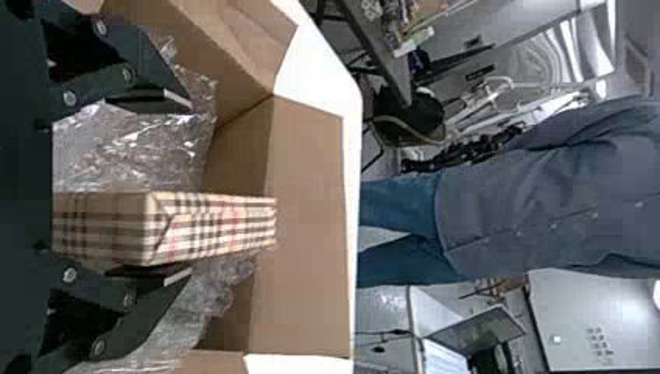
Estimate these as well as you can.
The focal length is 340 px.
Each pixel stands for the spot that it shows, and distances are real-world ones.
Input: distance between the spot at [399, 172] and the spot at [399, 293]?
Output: approx. 1.13 metres
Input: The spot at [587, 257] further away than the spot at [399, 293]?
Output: no
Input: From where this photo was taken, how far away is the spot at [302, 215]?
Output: approx. 0.28 metres
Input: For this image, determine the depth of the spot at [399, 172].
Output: approx. 3.17 metres
